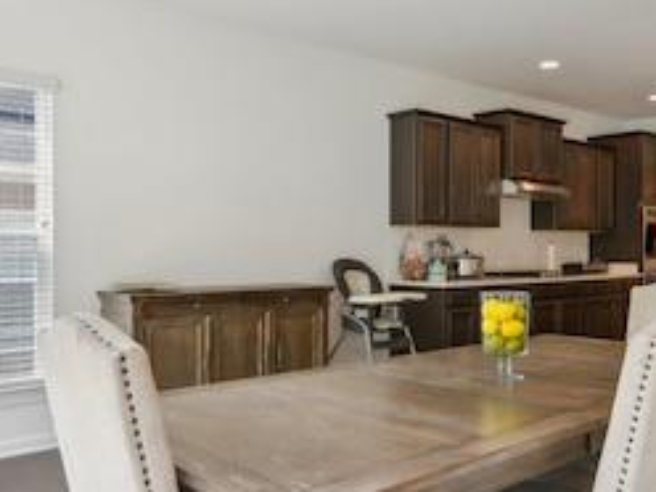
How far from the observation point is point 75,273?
409 cm

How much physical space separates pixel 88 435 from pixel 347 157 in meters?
4.34

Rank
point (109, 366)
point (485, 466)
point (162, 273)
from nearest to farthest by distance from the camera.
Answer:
point (109, 366)
point (485, 466)
point (162, 273)

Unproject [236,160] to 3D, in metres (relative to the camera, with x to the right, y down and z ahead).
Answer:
(-0.61, -0.57, 4.83)

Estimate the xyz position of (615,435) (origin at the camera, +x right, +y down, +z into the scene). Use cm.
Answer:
(58, 39, 144)

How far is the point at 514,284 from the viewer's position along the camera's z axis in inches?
245

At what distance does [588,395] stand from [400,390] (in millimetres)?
541

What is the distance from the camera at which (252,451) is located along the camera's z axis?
1528 mm

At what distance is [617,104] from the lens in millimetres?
7266

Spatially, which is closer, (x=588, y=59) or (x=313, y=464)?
(x=313, y=464)

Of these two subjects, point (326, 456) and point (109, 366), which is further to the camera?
point (326, 456)

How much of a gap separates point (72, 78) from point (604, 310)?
5244 millimetres

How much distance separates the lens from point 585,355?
2800 mm

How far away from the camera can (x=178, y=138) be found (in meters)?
4.54

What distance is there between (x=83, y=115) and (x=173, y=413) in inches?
109

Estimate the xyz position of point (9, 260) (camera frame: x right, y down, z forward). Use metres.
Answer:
(-1.72, 0.09, 3.90)

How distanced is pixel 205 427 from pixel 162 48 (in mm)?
3285

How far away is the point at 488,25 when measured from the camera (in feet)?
15.6

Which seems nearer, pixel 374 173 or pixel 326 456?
pixel 326 456

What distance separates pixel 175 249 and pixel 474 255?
302cm

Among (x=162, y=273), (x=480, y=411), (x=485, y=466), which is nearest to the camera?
(x=485, y=466)

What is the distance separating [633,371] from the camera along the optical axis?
55.4 inches

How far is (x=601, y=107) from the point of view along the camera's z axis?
7.42 meters
